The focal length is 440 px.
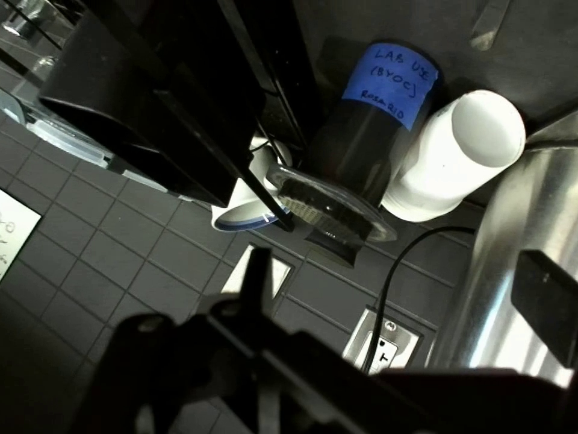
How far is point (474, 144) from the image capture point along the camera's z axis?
28.3 centimetres

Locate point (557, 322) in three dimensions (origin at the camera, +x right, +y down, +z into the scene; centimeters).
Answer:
(8.1, 3.2, 12.9)

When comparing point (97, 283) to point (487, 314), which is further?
point (97, 283)

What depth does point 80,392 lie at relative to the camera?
1.820 ft

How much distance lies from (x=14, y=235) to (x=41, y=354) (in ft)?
0.604

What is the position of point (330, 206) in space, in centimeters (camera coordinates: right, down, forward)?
(2.5, -0.6, 26.6)

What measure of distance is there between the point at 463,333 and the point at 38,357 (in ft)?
1.789

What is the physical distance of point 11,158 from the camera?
71.3cm

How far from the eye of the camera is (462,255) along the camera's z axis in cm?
44.8

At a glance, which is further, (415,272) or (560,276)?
(415,272)

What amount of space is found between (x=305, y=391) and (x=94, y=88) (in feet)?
0.582

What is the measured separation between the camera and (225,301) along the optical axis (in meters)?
0.117

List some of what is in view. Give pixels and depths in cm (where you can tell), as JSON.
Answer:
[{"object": "white cup", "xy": [433, 172], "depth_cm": 30.2}, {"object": "wall outlet", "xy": [382, 337]}]

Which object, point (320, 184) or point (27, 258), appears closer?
point (320, 184)

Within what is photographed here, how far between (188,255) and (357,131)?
0.345 m

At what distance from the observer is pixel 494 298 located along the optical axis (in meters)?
0.268

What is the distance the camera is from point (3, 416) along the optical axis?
22.85 inches

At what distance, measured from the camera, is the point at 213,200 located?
33.5 cm
